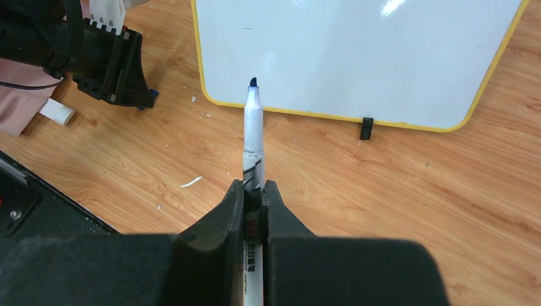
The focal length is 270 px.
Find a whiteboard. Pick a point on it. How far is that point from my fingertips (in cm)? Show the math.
Where the fingertips would meet: at (256, 187), depth ≈ 14.9 cm
Whiteboard: at (389, 60), depth ≈ 31.2 cm
Forward = object depth − fingertip depth = 31.2 − 14.9 = 16.3 cm
Right of the fingertips ≈ 14.5 cm
Down from the fingertips ≈ -12.3 cm
Straight-line distance = √(forward² + right² + down²) = √(16.3² + 14.5² + (-12.3)²) = 25.0 cm
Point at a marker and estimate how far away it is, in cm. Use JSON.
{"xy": [252, 155], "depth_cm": 11.9}
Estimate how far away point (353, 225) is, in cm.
34.7
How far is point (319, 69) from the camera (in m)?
0.336
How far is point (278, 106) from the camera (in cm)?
37.7
